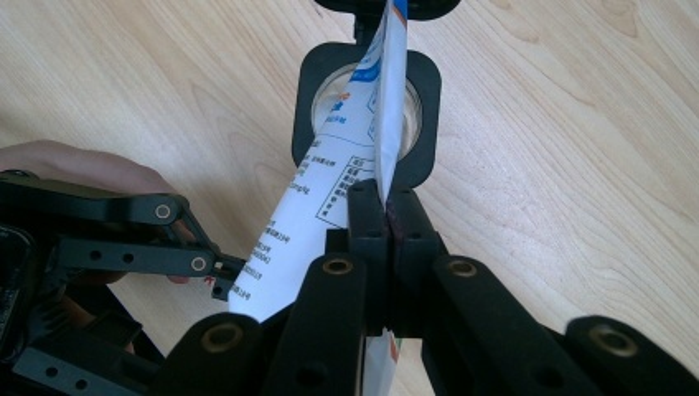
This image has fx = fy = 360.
Operator: Camera-to-pixel [23, 183] range? Give it in m. Number only.
Robot: 0.117
Operator: In this picture, how far from the camera is pixel [421, 179]? Give it in m. Number only.
Robot: 0.182
Operator: What depth does the camera see pixel [459, 304] at? Give it in m. Number only.
Robot: 0.063
Operator: What depth does the camera see pixel [440, 70] at? Give it in m. Number only.
Robot: 0.269
